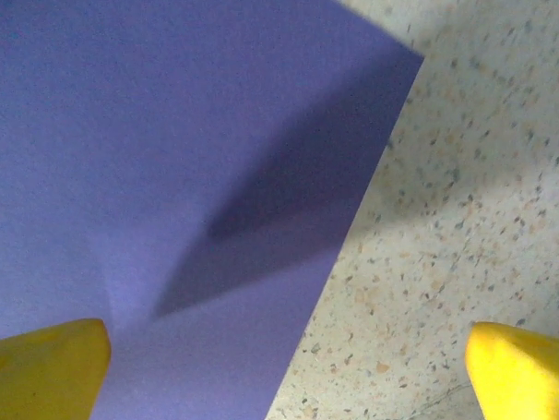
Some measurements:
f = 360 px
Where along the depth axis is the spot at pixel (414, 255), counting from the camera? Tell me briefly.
Looks like 12.1 cm.
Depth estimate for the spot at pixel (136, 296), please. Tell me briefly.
It's about 10.0 cm away.
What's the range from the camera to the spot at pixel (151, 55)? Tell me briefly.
The depth is 8.9 cm.
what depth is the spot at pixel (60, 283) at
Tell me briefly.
Close to 9.4 cm.
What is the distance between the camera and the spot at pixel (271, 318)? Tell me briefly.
11.2 cm or so.
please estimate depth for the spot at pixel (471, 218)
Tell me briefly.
Around 12.4 cm.
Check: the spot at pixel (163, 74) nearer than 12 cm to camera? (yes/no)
Yes.
